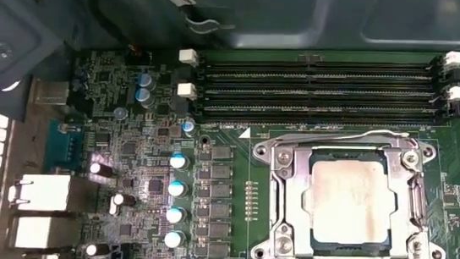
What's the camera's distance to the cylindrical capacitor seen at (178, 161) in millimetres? 179 mm
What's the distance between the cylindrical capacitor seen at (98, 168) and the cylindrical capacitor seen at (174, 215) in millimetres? 47 mm
